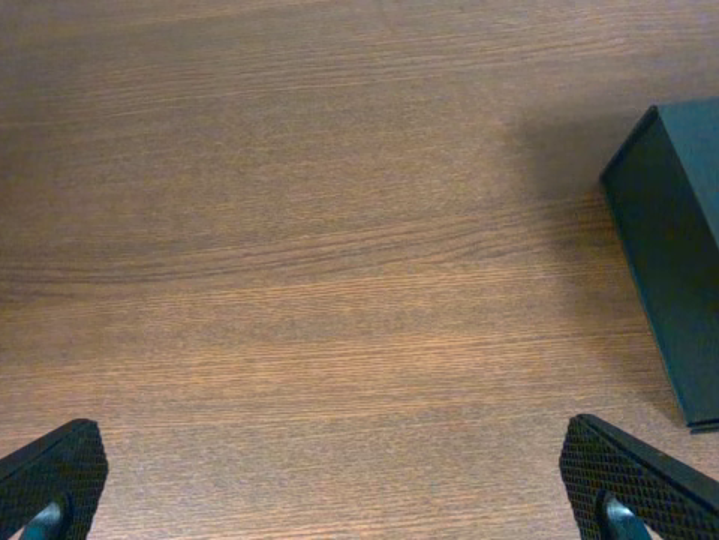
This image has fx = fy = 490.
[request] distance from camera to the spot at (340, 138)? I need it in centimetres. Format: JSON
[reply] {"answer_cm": 39.8}
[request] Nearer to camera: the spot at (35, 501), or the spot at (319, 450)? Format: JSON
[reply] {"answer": "spot at (35, 501)"}
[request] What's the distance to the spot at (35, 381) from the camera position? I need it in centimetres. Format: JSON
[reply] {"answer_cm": 33.7}
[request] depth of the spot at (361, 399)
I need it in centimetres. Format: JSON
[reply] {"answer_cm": 32.4}
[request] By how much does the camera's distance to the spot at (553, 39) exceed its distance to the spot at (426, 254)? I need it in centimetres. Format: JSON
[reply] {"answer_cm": 6.7}
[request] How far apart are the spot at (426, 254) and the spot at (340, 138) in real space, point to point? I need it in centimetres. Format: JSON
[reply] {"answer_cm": 12.2}
